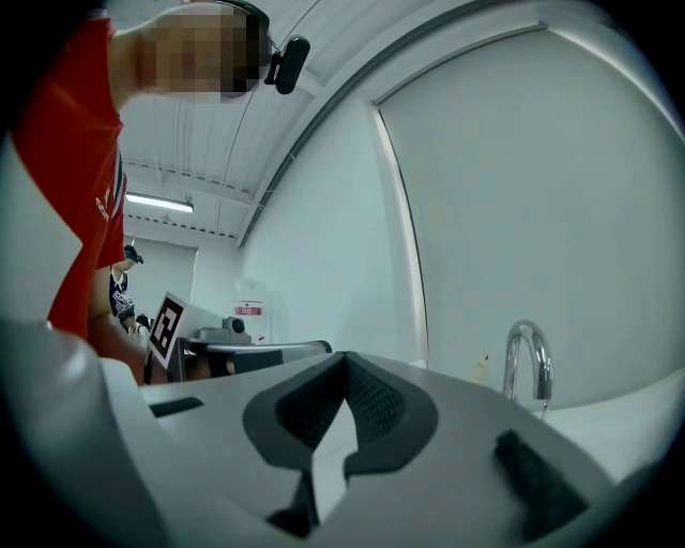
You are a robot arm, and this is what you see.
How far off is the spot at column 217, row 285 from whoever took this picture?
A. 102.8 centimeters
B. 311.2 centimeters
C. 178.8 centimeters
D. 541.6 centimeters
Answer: B
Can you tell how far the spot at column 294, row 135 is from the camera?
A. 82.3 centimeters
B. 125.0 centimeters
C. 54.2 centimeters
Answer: B
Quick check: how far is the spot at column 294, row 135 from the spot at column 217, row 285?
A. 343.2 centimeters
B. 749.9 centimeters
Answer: A
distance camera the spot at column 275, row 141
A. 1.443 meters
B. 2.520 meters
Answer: A
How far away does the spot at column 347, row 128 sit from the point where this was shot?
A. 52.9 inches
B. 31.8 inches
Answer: B
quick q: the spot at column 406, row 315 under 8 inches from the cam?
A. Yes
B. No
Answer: B
